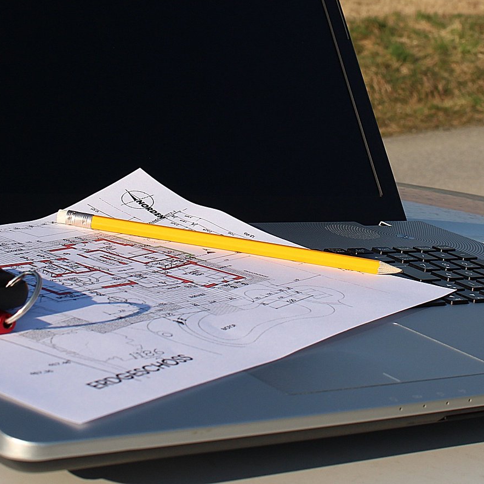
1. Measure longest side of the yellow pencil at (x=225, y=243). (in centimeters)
I make the yellow pencil at (x=225, y=243) about 17.9 centimetres.
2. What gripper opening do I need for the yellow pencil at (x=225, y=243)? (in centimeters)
Roughly 0.6 centimetres.
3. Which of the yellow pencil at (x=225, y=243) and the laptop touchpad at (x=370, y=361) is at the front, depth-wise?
The laptop touchpad is in front.
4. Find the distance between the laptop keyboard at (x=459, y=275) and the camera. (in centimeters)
About 72.8 centimetres.
